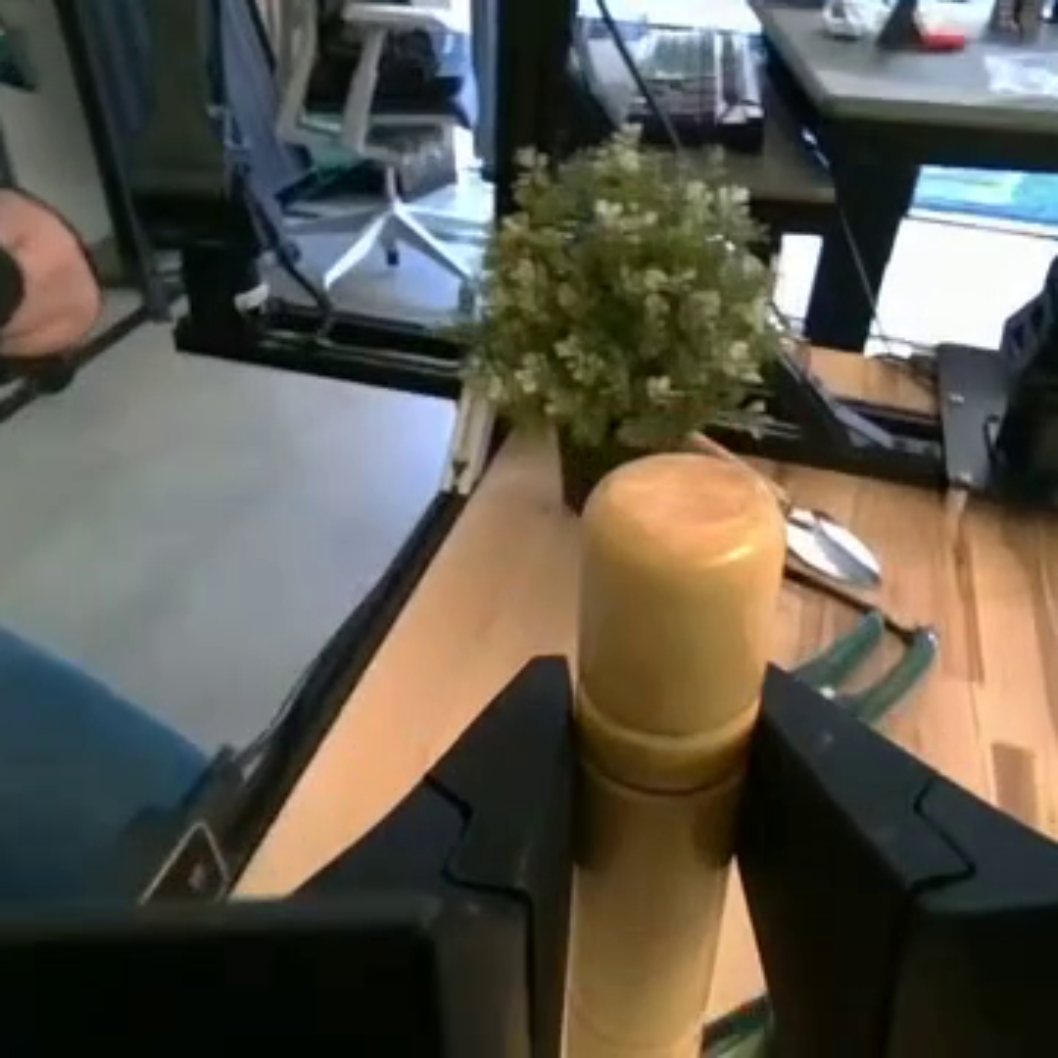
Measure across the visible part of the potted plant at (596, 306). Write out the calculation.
Physical size ≈ 17.0 cm
Edges: (469, 379), (751, 220)
Size in pixels = √((751 - 469)² + (379 - 220)²) = 324 px
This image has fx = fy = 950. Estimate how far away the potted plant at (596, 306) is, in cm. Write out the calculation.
Distance = focal length · physical size / size in pixels = 950 · 17.0 / 324 = 49.8 cm
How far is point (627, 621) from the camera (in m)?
0.080
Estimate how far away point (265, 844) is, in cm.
41.0
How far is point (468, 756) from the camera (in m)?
0.078
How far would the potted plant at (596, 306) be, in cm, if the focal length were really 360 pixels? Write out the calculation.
Distance = focal length · physical size / size in pixels = 360 · 17.0 / 324 = 18.9 cm
